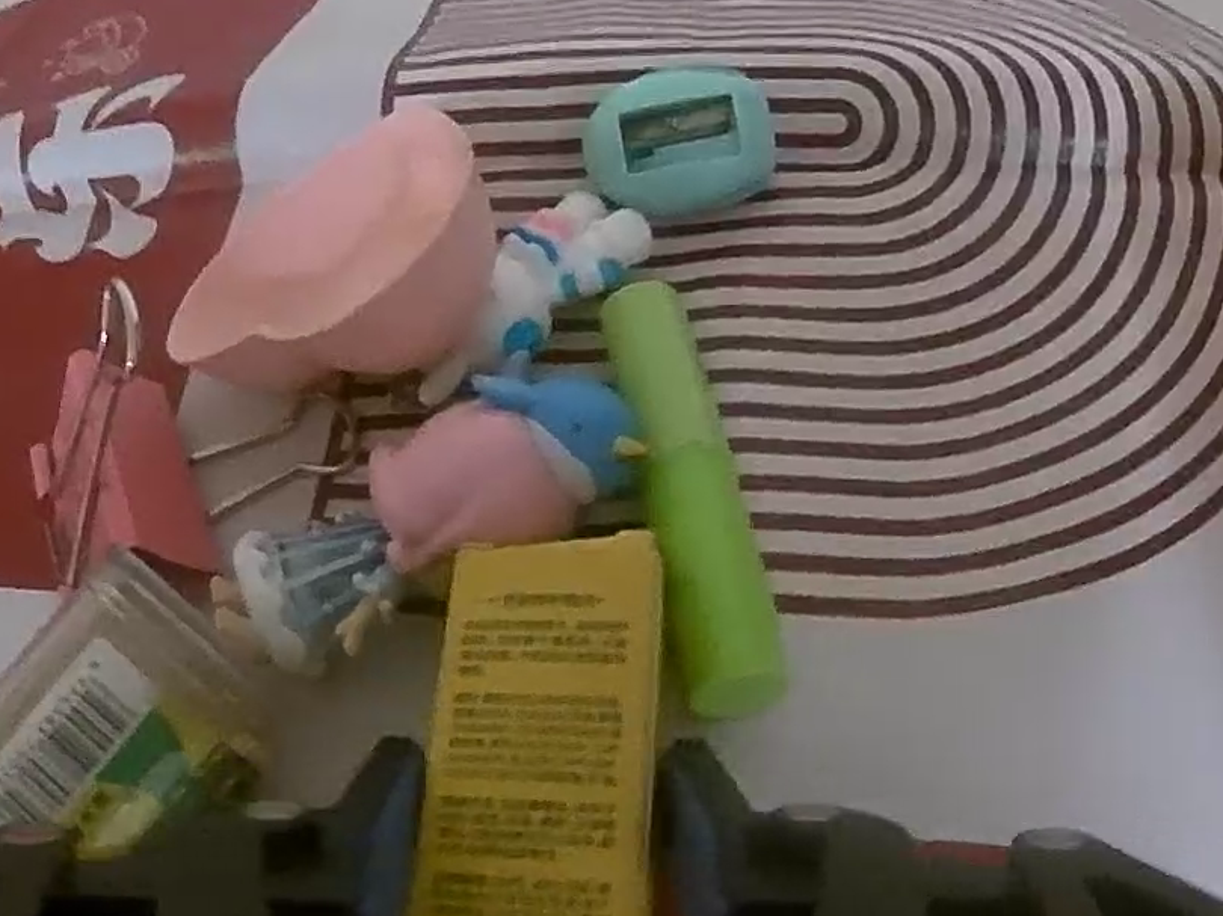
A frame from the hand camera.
[request] Quick one: in the image, is the yellow box near x=542, y=802 right of the jar or left of it?
[reply] Right
[request] Which side of the image would the pink bowl near x=346, y=270 move toward on its way to the teal sharpener, the left or the right?
[reply] Right
[request] Tell me whether the teal sharpener has to head closer to the camera or farther from the camera to reach the yellow box near x=542, y=802.
[reply] Closer
[request] The pink bowl near x=346, y=270 stays where it is. Does the green tube need to be moved left or right to reach it?
[reply] Left
[request] quick depth q: does the yellow box near x=542, y=802 need to go farther from the cam or closer to the cam to get to the pink bowl near x=346, y=270?
[reply] Farther
[request] Tell me whether the jar has to head closer to the camera or farther from the camera to reach the teal sharpener.
[reply] Farther
[request] Toward the pink bowl near x=346, y=270, does the yellow box near x=542, y=802 need to move up or down in the image?
[reply] Up
[request] is a 4 centimetres opening between the fingers too small for the green tube?
[reply] Nope
